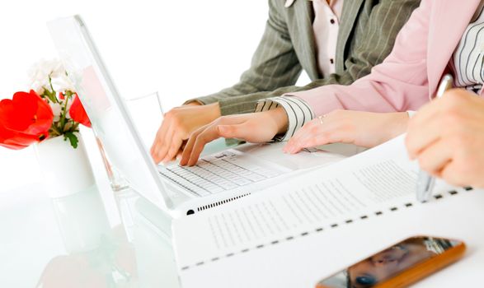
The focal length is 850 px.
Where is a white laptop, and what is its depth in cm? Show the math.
Pixel: (132, 149)
Endpoints: (48, 27), (226, 202)
Apparent size = sqrt((226 - 48)^2 + (202 - 27)^2) = 250 px
Real size: about 32.5 cm
Depth = focal length * real size / apparent size = 850 * 32.5 / 250 = 110.5 cm
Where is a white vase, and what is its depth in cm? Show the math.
Pixel: (64, 166)
Endpoints: (48, 139), (78, 191)
Apparent size = sqrt((78 - 48)^2 + (191 - 139)^2) = 60 px
Real size: about 9.7 cm
Depth = focal length * real size / apparent size = 850 * 9.7 / 60 = 137.4 cm
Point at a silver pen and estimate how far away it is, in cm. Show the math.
Pixel: (425, 176)
Endpoints: (421, 201), (448, 74)
Apparent size = sqrt((448 - 421)^2 + (201 - 74)^2) = 130 px
Real size: about 13.5 cm
Depth = focal length * real size / apparent size = 850 * 13.5 / 130 = 88.3 cm
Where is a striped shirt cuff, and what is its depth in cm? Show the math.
Pixel: (291, 110)
Endpoints: (260, 100), (308, 121)
Apparent size = sqrt((308 - 260)^2 + (121 - 100)^2) = 52 px
Real size: about 8.4 cm
Depth = focal length * real size / apparent size = 850 * 8.4 / 52 = 137.3 cm
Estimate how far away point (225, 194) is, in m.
1.07
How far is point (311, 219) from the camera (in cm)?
90.2
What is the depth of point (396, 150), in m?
1.02
